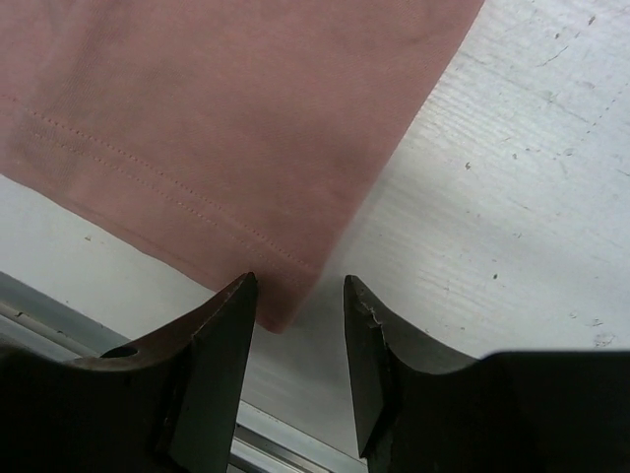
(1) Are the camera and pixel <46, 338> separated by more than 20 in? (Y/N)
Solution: N
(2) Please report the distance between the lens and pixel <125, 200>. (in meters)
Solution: 0.157 m
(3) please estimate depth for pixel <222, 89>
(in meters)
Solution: 0.144 m
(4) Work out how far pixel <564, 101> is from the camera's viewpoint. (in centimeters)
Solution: 13.1 cm
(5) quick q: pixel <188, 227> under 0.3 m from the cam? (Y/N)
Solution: Y
